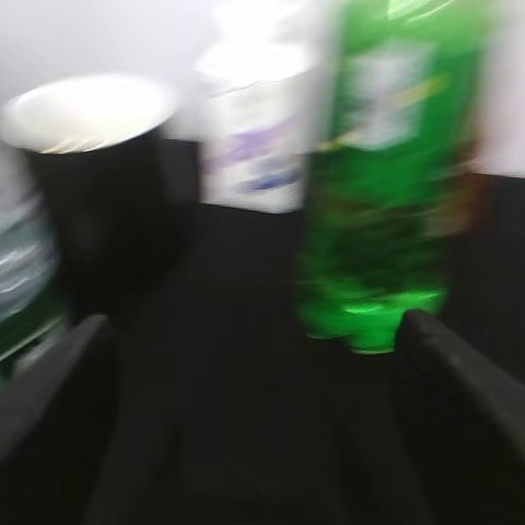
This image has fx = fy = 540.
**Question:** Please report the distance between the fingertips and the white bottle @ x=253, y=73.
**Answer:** Around 24.9cm

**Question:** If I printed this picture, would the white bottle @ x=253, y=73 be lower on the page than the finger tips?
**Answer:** No

